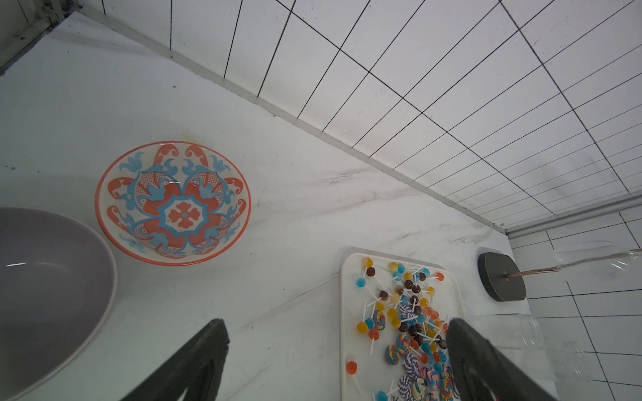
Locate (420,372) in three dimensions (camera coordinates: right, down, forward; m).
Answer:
(0.139, 0.253, 0.357)

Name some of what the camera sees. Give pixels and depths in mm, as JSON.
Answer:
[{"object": "patterned bowl", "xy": [173, 204], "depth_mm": 241}]

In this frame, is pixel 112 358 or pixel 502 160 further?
pixel 502 160

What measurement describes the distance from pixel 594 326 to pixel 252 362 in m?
0.90

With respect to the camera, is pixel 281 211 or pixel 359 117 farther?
pixel 359 117

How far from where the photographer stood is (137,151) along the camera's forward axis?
0.21m

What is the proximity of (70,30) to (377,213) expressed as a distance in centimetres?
48.0

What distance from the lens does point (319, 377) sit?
10.84 inches

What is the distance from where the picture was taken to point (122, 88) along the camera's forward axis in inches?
10.56

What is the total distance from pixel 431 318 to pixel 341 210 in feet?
0.82

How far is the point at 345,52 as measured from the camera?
1.093 feet

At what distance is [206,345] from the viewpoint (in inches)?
3.19

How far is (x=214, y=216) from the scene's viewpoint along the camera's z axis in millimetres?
259

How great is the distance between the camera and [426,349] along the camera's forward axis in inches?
14.68

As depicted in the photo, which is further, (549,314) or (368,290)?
(549,314)

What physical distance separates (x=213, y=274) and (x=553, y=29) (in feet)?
1.71

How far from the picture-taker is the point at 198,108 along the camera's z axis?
313mm

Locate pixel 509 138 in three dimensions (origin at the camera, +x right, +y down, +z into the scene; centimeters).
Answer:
(35.9, -12.1, 45.8)
